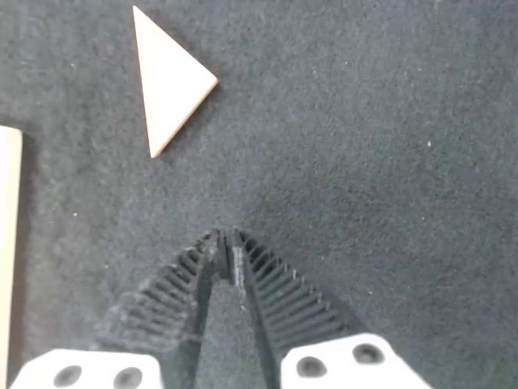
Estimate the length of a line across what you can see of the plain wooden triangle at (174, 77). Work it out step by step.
Real size ~ 2.3 cm
Opposite edges: (142, 82), (212, 73)
Size in the image = sqrt((212 - 142)**2 + (82 - 73)**2) = 71 px
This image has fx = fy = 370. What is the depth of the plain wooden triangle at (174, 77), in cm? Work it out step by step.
Distance = focal length * real size / size in the image = 370 * 2.3 / 71 = 12.0 cm
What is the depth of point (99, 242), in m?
0.137
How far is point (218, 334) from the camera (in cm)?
14.3
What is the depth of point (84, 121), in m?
0.130
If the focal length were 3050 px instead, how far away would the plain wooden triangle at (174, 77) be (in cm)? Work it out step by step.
Distance = focal length * real size / size in the image = 3050 * 2.3 / 71 = 98.8 cm
